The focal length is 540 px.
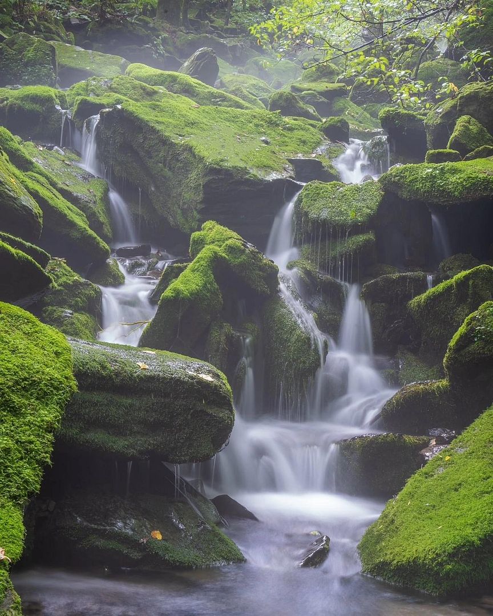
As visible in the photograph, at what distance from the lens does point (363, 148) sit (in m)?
16.6

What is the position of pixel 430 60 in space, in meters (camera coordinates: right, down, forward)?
(6.58, -8.85, 19.33)

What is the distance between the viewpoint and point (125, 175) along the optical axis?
14.9 meters

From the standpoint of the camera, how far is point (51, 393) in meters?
3.64

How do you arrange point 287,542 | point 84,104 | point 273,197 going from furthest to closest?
1. point 84,104
2. point 273,197
3. point 287,542

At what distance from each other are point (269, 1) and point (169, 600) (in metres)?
32.9

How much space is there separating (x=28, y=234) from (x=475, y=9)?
330 inches

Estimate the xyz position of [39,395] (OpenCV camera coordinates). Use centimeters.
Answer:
(-135, 57, 354)

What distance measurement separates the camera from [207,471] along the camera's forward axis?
761cm

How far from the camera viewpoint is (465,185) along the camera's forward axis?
34.2 feet

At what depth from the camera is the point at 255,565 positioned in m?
5.48

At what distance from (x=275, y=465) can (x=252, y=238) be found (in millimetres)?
7101

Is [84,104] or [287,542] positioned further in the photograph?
[84,104]

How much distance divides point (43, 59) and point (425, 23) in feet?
43.8

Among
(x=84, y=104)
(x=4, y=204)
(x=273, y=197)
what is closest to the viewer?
(x=4, y=204)

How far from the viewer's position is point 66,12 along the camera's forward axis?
25688 millimetres

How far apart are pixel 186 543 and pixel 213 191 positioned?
927cm

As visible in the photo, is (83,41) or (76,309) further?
(83,41)

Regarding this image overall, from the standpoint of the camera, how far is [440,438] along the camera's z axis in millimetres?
6996

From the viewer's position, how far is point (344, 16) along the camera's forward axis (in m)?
7.10

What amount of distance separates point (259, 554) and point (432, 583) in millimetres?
1842

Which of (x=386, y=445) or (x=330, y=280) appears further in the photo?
(x=330, y=280)

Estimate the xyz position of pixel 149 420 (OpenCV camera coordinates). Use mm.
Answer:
(-1015, 1183, 5672)
